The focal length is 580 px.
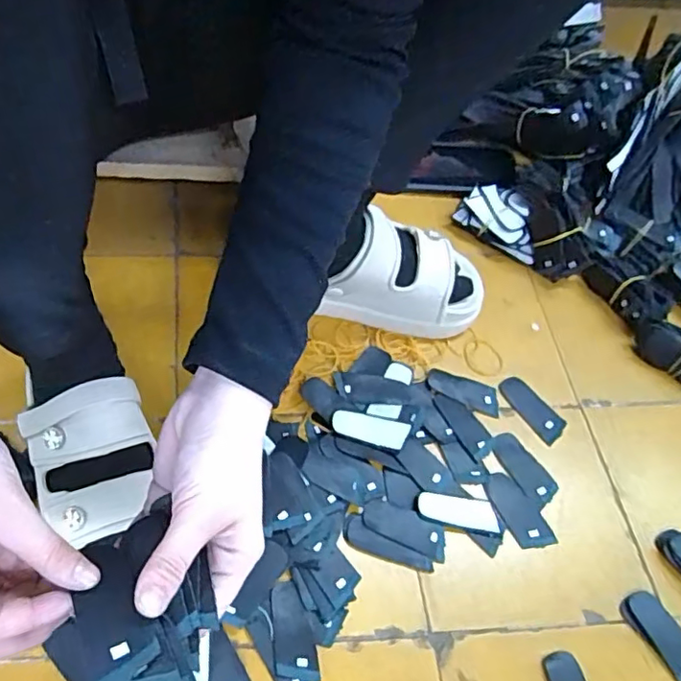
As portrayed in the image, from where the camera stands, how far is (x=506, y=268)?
70.7 centimetres

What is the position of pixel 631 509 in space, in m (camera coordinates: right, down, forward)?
(0.251, 0.156, 0.557)

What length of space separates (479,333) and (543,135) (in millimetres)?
275

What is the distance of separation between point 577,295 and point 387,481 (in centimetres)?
32.3

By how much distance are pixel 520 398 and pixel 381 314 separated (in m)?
0.159

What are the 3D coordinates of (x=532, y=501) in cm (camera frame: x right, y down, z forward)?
(16.6, 14.8, 54.6)

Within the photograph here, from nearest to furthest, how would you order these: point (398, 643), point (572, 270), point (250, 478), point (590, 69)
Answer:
1. point (250, 478)
2. point (398, 643)
3. point (572, 270)
4. point (590, 69)

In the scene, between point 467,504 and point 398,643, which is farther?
point 467,504

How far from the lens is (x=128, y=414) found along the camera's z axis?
0.426 metres

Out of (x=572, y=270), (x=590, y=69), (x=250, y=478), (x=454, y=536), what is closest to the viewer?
(x=250, y=478)

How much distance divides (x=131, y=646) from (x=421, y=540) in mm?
310

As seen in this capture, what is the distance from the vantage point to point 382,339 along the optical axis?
0.618 m

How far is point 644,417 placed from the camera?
0.626 meters

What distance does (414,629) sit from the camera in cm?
46.1

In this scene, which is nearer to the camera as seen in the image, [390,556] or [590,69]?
[390,556]

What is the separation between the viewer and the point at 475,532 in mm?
518

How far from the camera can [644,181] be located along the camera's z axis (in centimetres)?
75.0

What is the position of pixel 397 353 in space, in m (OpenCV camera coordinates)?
(0.052, 0.018, 0.614)

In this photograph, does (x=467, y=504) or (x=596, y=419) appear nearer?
(x=467, y=504)

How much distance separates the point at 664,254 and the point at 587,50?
25.4 centimetres

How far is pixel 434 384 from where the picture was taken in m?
0.596

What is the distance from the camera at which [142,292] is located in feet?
1.981

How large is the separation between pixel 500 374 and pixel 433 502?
0.168 metres
